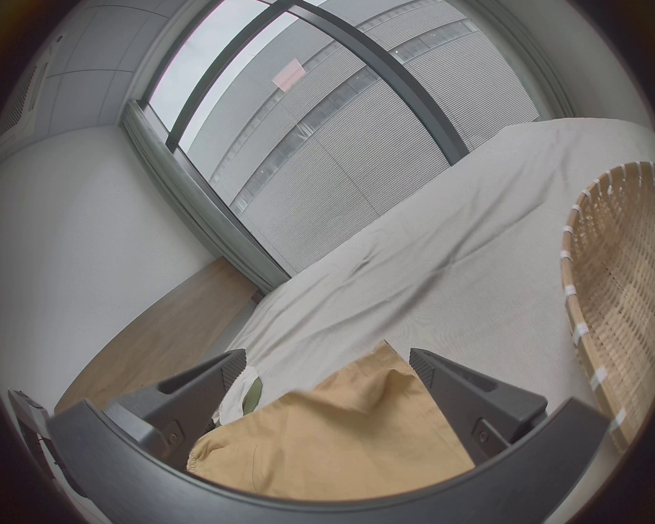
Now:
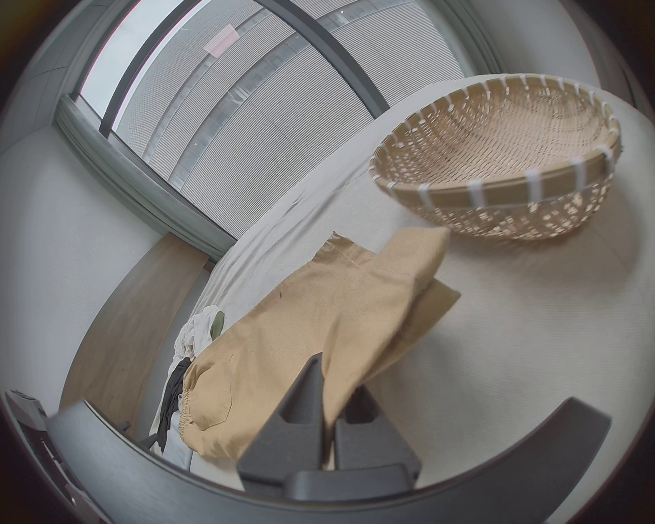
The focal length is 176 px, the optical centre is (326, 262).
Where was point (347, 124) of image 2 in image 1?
[422, 168]
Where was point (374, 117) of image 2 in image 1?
[450, 163]
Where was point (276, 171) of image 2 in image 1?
[341, 212]
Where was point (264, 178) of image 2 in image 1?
[328, 218]
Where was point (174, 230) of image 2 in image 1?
[228, 255]
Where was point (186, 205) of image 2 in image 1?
[243, 233]
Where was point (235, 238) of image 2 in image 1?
[289, 276]
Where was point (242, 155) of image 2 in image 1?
[306, 191]
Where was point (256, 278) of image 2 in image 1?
[312, 362]
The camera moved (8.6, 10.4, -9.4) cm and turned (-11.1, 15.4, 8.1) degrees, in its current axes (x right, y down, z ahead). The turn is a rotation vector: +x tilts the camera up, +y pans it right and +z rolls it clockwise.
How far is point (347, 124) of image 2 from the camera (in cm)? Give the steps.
Match in image 1: (422, 168)
Lens distortion: too large to triangulate
Estimated depth: about 89.7 cm
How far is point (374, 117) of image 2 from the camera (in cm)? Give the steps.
Match in image 1: (450, 163)
Lens distortion: too large to triangulate
Estimated depth: about 88.5 cm
